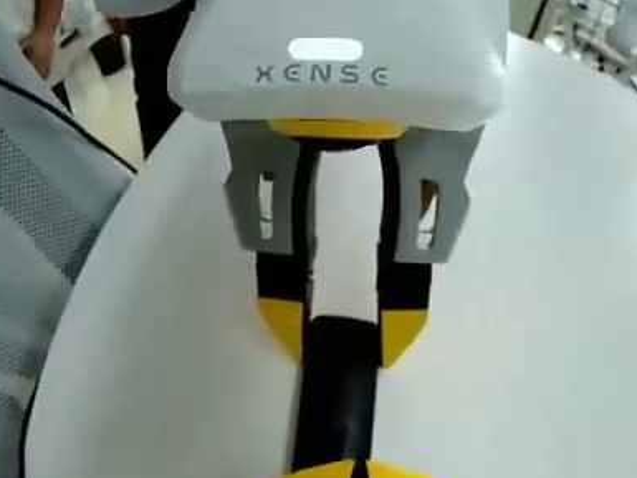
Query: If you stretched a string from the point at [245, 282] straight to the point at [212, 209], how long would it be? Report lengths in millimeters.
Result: About 68 millimeters.
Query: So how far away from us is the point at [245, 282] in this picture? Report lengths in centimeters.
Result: About 21.1 centimeters.
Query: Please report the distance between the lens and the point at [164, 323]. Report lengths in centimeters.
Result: About 19.5 centimeters.
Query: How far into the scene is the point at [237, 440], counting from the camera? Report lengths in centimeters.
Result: About 15.6 centimeters.
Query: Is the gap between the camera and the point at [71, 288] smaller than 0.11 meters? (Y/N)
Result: N.
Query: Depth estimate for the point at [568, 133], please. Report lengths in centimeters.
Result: About 32.7 centimeters.
